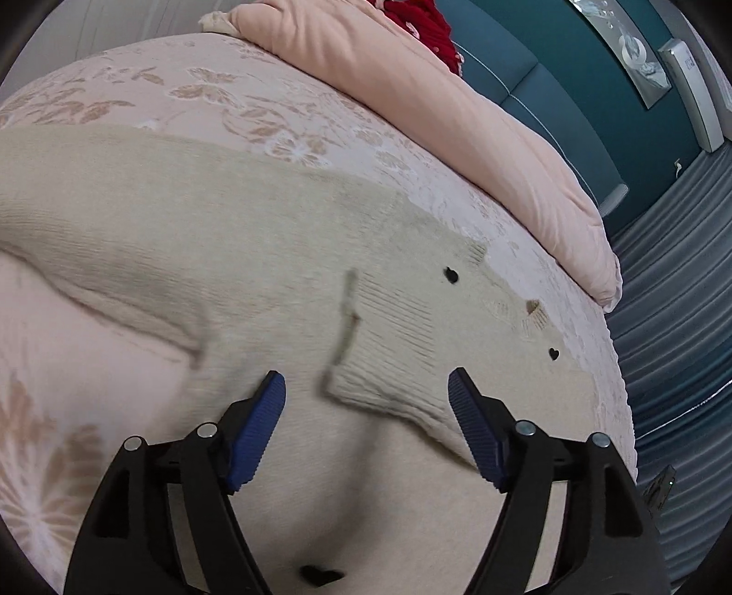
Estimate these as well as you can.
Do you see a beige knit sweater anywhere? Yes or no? yes
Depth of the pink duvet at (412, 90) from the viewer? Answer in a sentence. The camera depth at the pink duvet at (412, 90) is 42.4 centimeters.
